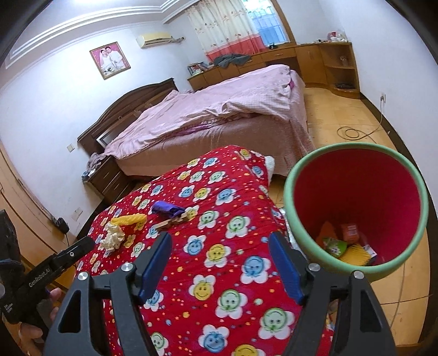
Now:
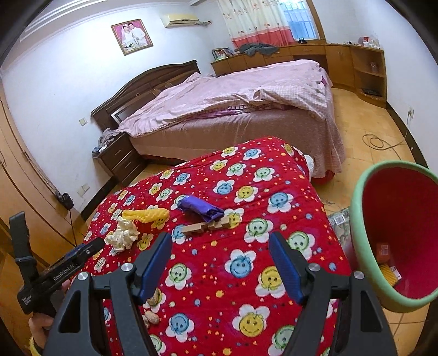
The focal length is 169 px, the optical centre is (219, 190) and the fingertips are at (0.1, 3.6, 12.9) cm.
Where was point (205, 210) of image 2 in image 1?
[168, 209]
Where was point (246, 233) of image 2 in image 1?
[199, 223]
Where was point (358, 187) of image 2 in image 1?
[290, 175]
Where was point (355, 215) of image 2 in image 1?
[285, 199]
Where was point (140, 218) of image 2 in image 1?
[123, 222]
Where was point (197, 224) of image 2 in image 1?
[165, 221]
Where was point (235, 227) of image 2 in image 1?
[192, 220]
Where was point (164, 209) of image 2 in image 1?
[143, 214]
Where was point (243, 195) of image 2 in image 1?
[199, 195]
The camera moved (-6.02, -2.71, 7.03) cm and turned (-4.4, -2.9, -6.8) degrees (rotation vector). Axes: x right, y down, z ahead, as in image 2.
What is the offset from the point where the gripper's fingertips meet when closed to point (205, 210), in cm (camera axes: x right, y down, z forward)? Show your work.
Match in image 1: (168, 209)
Lens distortion: too large to triangulate
Estimated depth ≈ 23.6 cm
Right of the camera = (x − centre x) × depth / focal length = (205 − 219) × 23.6 / 169 = -2.0 cm
Down from the camera = (y − centre y) × depth / focal length = (210 − 190) × 23.6 / 169 = 2.8 cm
From the fingertips = (right, down, depth) − fingertips = (-2.0, 2.8, 23.6) − (0.1, 3.6, 12.9) = (-2.1, -0.8, 10.7) cm
Between the fingers? no
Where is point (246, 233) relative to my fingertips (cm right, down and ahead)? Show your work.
Match in image 1: (199, 223)
Lens distortion: small
With the camera's turn undone = (199, 223) rotated by (4.4, 2.9, 6.8) degrees = (205, 208)
Parallax in x = 205 − 246 = -41 px
Pixels from centre = 205 − 219 = -14 px
Depth = (focal length × move right − pixels from centre × move ahead) / parallax = (169 × (-6.02) − (-14) × 7.03) / (-41) = (-1017.38 − (-98.42)) / (-41) = -918.96 / (-41) = 22.4 cm
Right of the camera ≈ 3.7 cm
Down from the camera ≈ 6.0 cm
From the fingertips = (right, down, depth) − fingertips = (3.7, 6.0, 22.4) − (0.1, 3.6, 12.9) = (3.6, 2.4, 9.5) cm
Between the fingers? no
